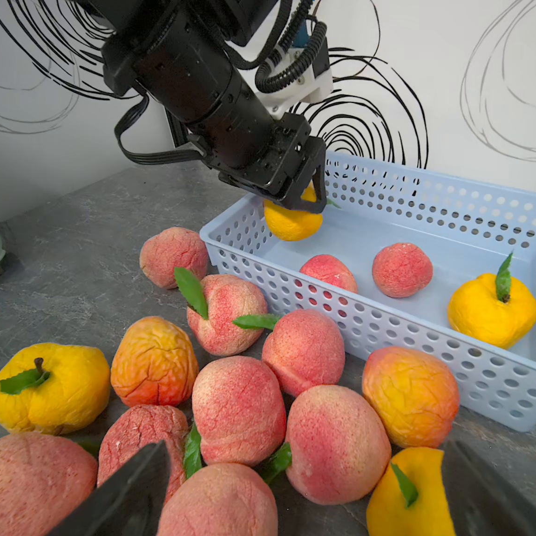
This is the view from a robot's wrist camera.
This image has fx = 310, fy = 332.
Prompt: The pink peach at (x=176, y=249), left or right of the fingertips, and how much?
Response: For the pink peach at (x=176, y=249): 14.3 centimeters left.

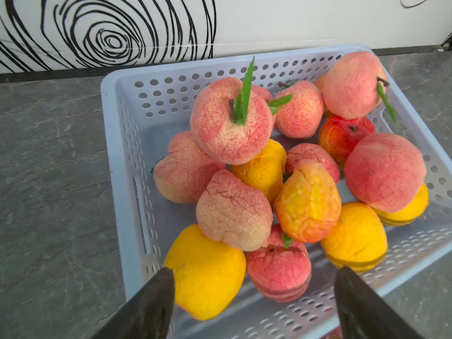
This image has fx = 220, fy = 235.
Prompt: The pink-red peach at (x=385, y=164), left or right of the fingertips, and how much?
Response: For the pink-red peach at (x=385, y=164): 12.2 centimeters right.

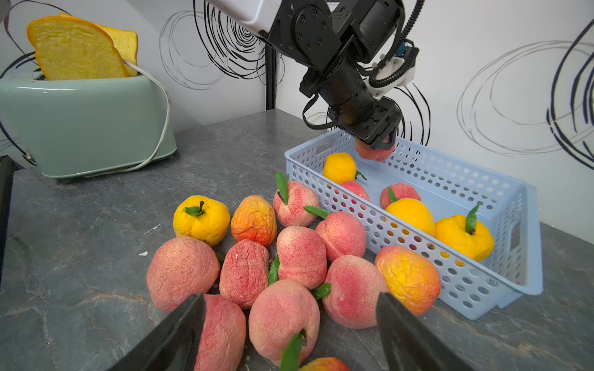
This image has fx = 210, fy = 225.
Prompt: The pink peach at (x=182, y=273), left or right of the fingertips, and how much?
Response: For the pink peach at (x=182, y=273): 11.2 centimeters left.

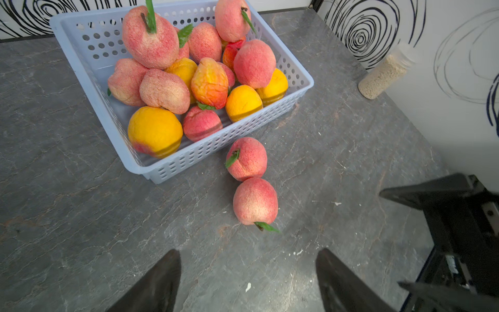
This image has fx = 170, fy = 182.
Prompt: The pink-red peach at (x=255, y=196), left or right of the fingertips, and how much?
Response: For the pink-red peach at (x=255, y=196): 1.0 centimeters right.

